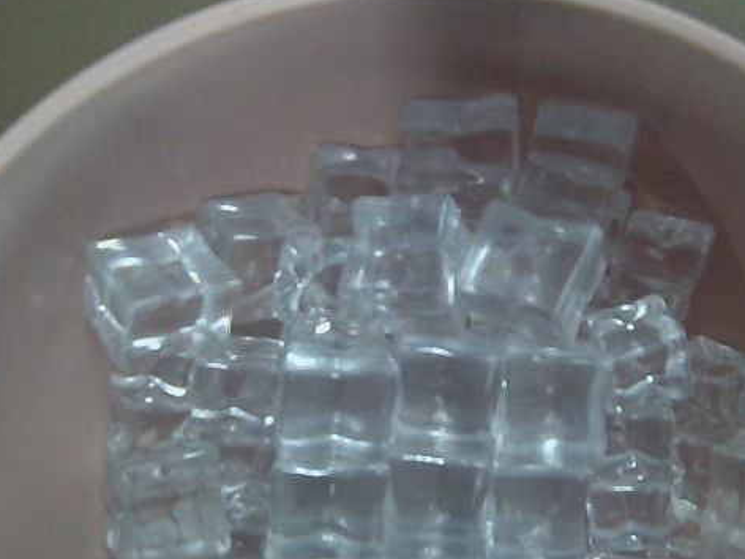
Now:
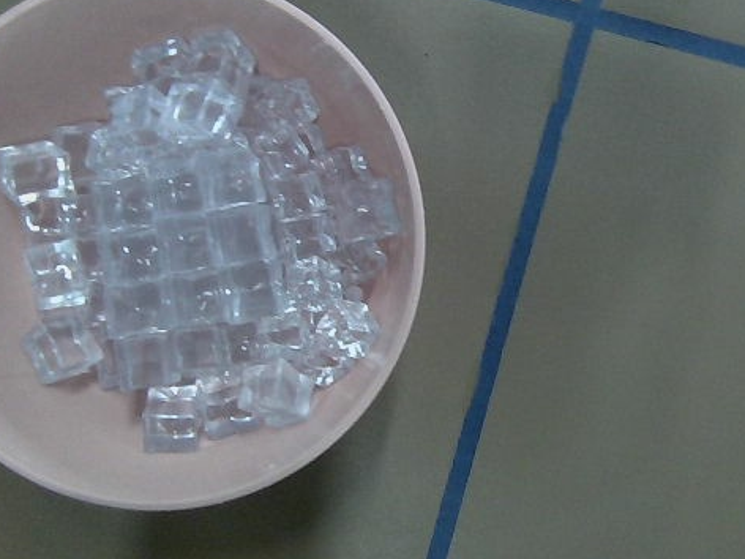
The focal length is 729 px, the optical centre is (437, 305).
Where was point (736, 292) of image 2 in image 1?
out of view
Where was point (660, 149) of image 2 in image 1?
out of view
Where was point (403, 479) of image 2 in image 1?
out of view
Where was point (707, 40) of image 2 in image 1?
out of view
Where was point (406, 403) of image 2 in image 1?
out of view
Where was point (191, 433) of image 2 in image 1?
out of view
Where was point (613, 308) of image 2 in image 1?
out of view
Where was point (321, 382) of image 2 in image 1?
out of view
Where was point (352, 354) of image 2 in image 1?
out of view
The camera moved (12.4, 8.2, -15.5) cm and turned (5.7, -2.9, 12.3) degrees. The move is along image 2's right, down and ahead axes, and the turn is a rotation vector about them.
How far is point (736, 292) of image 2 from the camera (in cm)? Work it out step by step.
Same point in image 1: out of view, so can't triangulate
Depth ≈ 36.4 cm
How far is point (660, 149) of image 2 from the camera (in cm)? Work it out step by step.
Same point in image 1: out of view, so can't triangulate
Depth ≈ 36.2 cm
